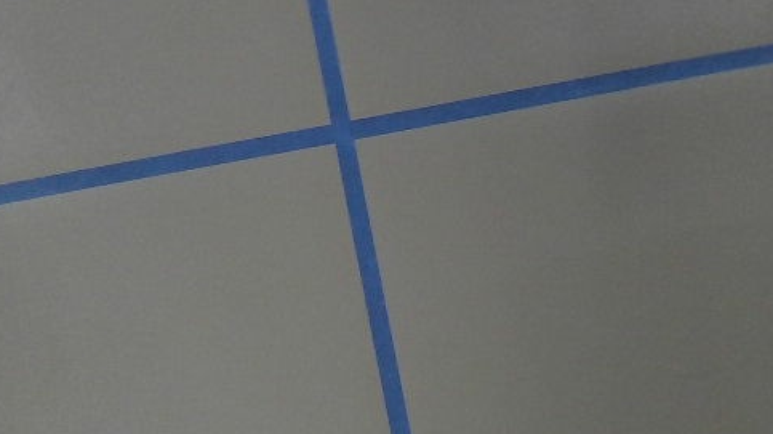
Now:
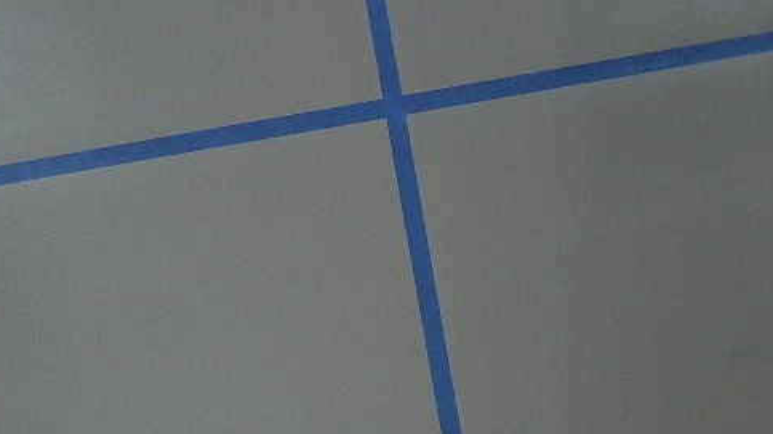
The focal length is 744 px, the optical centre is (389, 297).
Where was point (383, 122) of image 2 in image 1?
[332, 147]
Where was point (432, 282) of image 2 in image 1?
[382, 306]
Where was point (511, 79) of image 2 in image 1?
[458, 103]
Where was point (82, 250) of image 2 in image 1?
[32, 278]
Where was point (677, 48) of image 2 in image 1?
[623, 71]
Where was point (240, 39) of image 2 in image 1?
[188, 65]
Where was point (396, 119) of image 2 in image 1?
[344, 144]
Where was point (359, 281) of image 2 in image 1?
[309, 306]
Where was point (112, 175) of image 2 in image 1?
[62, 203]
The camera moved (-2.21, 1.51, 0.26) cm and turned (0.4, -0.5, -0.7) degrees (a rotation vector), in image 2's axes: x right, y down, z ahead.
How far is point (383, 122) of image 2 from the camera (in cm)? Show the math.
In image 1: (332, 147)
Lens distortion: small
With the camera's turn undone = (332, 147) rotated by (-0.4, 0.5, 0.7) degrees = (340, 152)
Shift in x = 340 - 383 = -43 px
Pixels from centre = 340 - 389 = -49 px
Depth = (focal length * move right - pixels from centre * move ahead) / shift = (744 * (-2.21) - (-49) * 0.26) / (-43) = (-1644.24 - (-12.74)) / (-43) = -1631.5 / (-43) = 37.9 cm
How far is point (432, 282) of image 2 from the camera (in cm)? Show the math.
In image 1: (382, 306)
Lens distortion: small
With the camera's turn undone = (382, 306) rotated by (-0.4, 0.5, 0.7) degrees = (388, 311)
Shift in x = 388 - 432 = -44 px
Pixels from centre = 388 - 389 = -1 px
Depth = (focal length * move right - pixels from centre * move ahead) / shift = (744 * (-2.21) - (-1) * 0.26) / (-44) = (-1644.24 - (-0.26)) / (-44) = -1643.98 / (-44) = 37.4 cm
